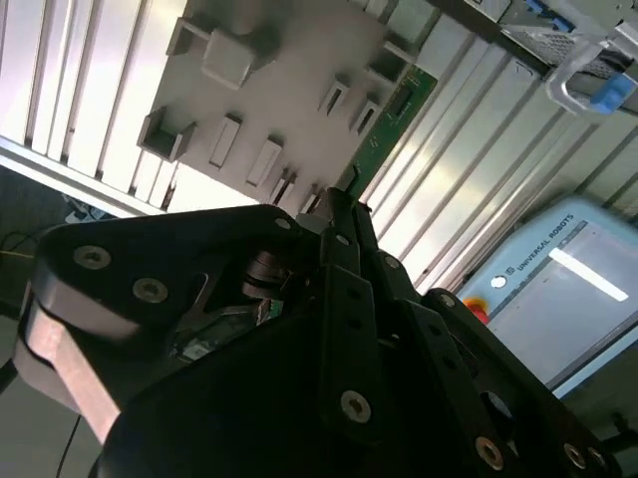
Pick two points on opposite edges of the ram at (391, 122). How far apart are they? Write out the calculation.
Real span ≈ 5.7 cm
Endpoints: (346, 190), (425, 72)
Span in pixels = √((425 − 346)² + (190 − 72)²) = 142 px
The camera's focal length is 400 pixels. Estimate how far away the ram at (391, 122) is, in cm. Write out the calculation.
Depth = focal length × real span / span in pixels = 400 × 5.7 / 142 = 16.1 cm
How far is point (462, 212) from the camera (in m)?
0.447
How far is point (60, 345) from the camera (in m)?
0.072
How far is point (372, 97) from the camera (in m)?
0.382
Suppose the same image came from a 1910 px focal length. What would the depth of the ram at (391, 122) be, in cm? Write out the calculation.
Depth = focal length × real span / span in pixels = 1910 × 5.7 / 142 = 76.7 cm
